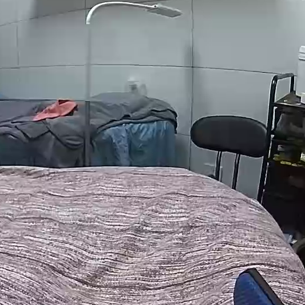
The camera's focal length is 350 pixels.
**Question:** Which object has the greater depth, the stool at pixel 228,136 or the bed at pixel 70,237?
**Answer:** Between the stool at pixel 228,136 and the bed at pixel 70,237, the greater distance from the camera belongs to the stool.

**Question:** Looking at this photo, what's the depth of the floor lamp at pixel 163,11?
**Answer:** The range from the camera to the floor lamp at pixel 163,11 is 1.258 m.

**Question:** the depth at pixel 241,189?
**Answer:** The distance from the camera to pixel 241,189 comes out to 1.340 m.

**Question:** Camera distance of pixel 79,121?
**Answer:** From the viewpoint of this photo, pixel 79,121 is 1.030 m away.

